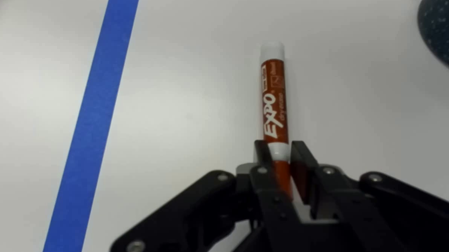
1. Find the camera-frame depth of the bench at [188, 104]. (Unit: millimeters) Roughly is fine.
Roughly 207 millimeters.
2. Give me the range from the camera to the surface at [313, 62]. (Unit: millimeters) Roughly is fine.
Roughly 222 millimeters.
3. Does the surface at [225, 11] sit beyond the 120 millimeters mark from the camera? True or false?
True.
